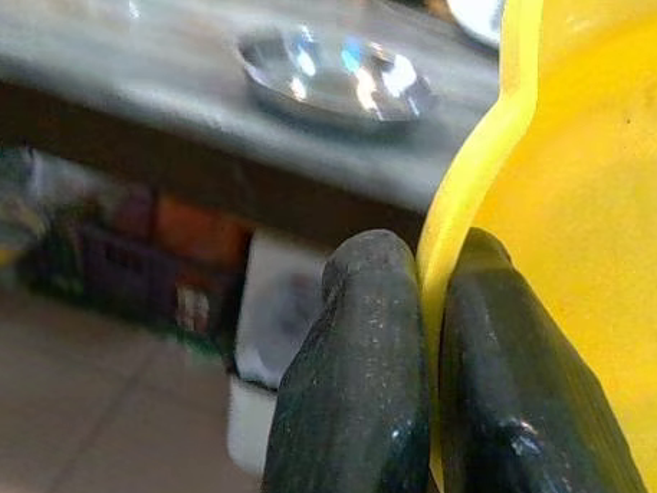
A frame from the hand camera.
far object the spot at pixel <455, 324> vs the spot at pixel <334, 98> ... spot at pixel <334, 98>
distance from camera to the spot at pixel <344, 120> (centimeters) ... 38.3
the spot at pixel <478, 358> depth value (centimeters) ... 6.4
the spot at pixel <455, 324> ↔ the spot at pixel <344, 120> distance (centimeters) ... 32.7
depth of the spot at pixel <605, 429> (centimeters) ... 6.0
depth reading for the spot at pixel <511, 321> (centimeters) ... 6.6
